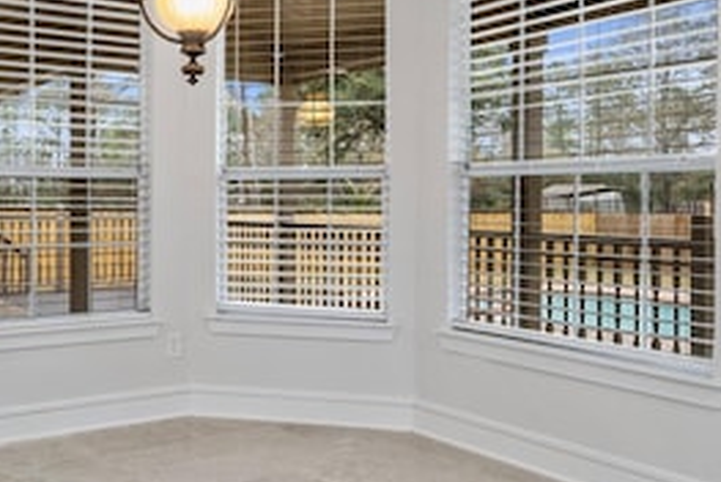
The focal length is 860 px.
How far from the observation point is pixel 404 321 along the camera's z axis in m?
4.39

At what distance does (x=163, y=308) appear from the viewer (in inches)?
171

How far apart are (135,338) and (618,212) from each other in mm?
2305

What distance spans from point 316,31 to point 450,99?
2.54 feet

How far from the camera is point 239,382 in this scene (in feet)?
14.6

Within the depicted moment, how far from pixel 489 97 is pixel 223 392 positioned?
1.96m

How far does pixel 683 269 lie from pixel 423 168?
134cm

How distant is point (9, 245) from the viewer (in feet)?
12.7

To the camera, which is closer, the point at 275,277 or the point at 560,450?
the point at 560,450

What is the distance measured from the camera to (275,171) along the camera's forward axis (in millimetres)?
4372

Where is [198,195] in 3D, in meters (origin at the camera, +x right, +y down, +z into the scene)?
(-0.84, -0.23, 4.37)

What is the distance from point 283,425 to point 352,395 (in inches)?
14.8

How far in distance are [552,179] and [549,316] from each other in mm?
576

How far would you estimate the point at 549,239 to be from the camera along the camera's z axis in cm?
384

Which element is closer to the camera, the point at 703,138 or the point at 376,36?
the point at 703,138

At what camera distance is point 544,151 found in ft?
12.6

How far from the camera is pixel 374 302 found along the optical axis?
443 cm

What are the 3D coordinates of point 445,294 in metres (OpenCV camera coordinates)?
(0.37, 0.24, 4.23)

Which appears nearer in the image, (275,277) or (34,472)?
(34,472)

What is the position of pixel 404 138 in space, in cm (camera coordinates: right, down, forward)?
(19, -51, 433)

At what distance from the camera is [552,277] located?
3.84 m
